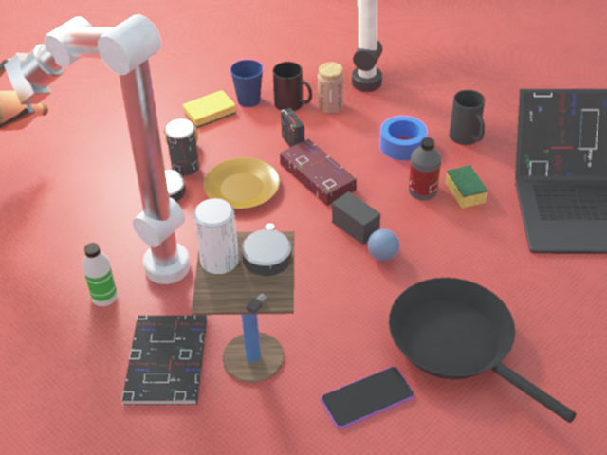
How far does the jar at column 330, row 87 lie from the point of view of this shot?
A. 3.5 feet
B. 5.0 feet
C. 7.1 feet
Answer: C.
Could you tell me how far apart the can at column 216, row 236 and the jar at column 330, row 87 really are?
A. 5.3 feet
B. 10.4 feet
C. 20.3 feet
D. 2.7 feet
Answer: D.
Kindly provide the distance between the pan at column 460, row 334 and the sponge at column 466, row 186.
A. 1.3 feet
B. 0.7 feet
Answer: A.
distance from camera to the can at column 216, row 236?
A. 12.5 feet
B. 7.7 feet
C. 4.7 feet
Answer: C.
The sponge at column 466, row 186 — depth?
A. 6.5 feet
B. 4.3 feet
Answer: A.
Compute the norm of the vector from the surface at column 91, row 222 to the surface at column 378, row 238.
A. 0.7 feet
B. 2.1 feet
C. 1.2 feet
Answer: B.
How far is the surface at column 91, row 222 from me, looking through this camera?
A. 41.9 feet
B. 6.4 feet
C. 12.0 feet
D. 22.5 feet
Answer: B.
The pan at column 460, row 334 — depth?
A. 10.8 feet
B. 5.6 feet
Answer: B.
